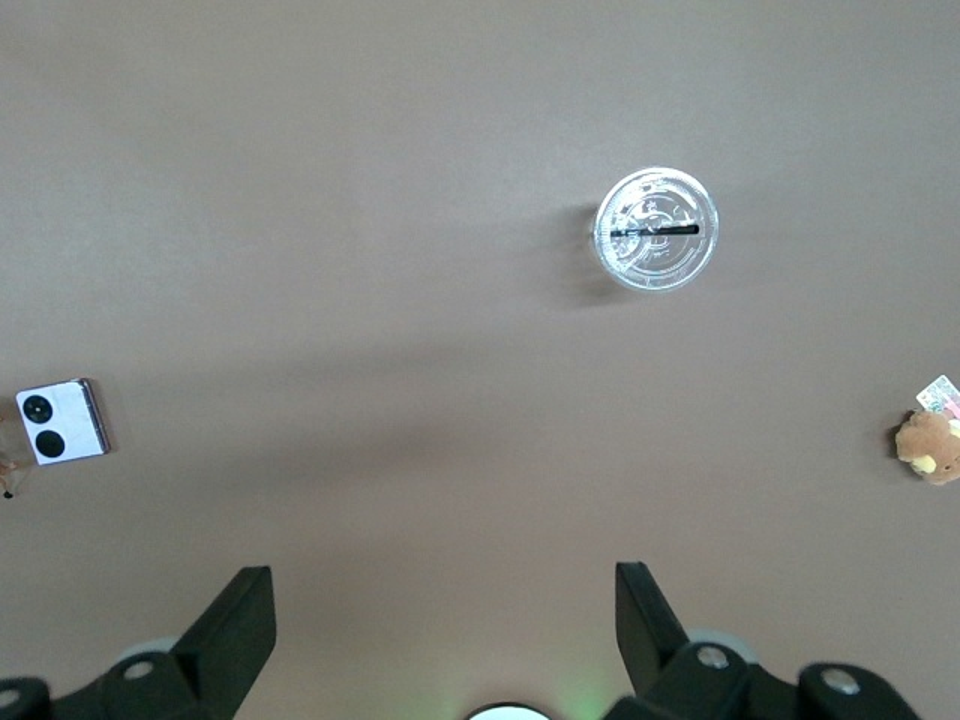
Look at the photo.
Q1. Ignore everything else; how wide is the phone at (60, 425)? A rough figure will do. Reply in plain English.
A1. The phone at (60, 425) is roughly 8 centimetres across.

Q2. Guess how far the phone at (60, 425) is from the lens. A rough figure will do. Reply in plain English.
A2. Along the camera's viewing axis, the phone at (60, 425) is 62 centimetres out.

